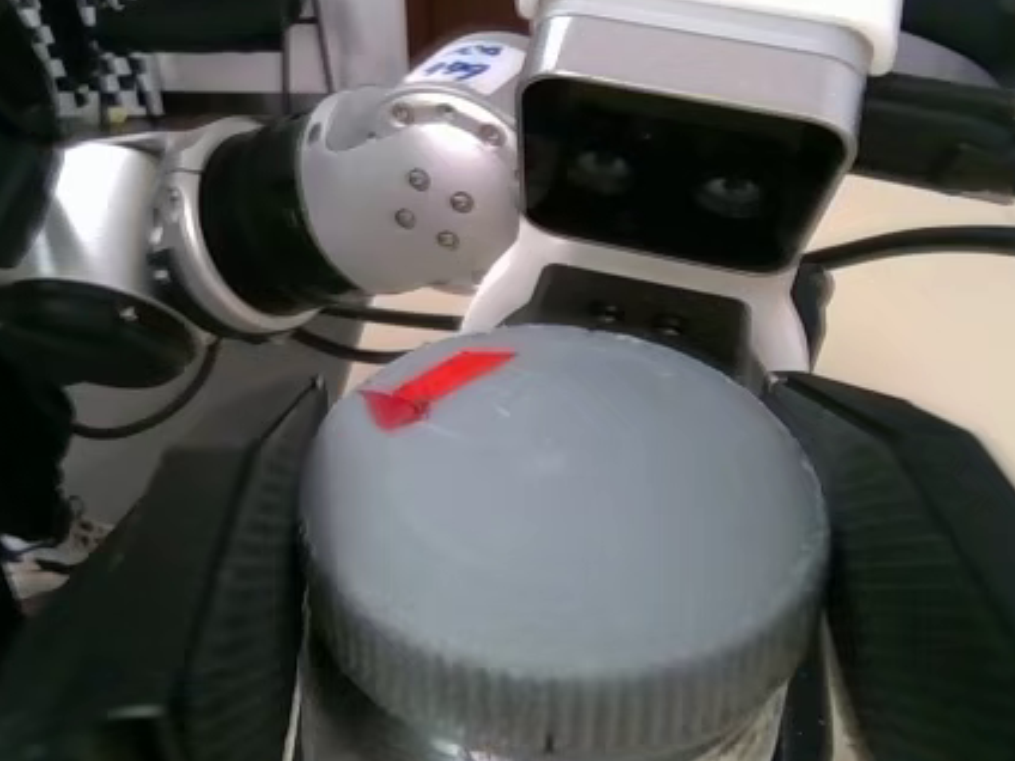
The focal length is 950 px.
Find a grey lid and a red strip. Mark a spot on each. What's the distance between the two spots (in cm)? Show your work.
Grey lid: at (573, 561), depth ≈ 7.5 cm
Red strip: at (398, 408), depth ≈ 9.0 cm
Difference across the image ≈ 1.9 cm
Depth difference = 9.0 − 7.5 = 1.5 cm
Distance = √(difference across the image² + depth difference²) = √(1.9² + 1.5²) = 2.4 cm
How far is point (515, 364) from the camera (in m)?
0.095
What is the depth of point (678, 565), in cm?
7.5
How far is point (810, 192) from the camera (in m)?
0.127
